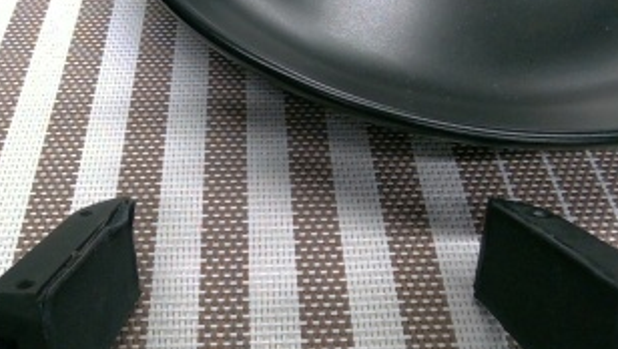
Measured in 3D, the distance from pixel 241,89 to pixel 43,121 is 5.8 centimetres.
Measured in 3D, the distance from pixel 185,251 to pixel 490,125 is 7.3 centimetres.
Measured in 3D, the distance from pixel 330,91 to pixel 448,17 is 8.1 centimetres.
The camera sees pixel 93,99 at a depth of 12.4 centimetres.
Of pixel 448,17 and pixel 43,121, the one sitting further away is pixel 448,17.
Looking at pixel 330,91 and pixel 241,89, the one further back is pixel 241,89.
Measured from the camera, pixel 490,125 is 9.6 centimetres away.
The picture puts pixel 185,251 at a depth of 10.1 centimetres.
